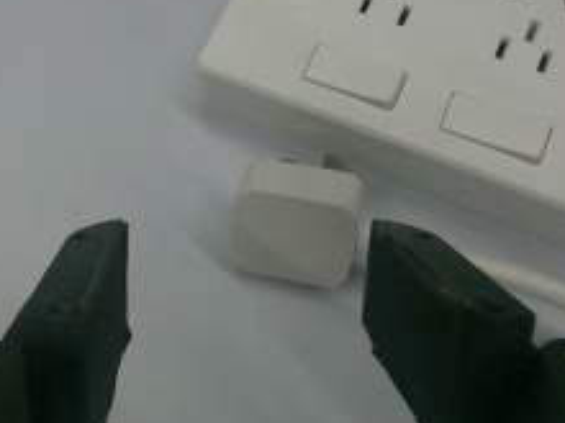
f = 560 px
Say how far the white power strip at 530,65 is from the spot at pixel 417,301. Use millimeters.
About 125 millimeters.
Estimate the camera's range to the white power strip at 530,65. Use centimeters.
I'd say 18.3 centimeters.
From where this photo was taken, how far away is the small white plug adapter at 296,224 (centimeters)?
The small white plug adapter at 296,224 sits about 15.9 centimeters away.
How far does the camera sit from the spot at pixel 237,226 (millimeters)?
Somewhere near 165 millimeters.
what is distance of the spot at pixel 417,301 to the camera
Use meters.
Maybe 0.086 meters.
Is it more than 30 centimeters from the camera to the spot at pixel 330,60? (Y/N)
N.
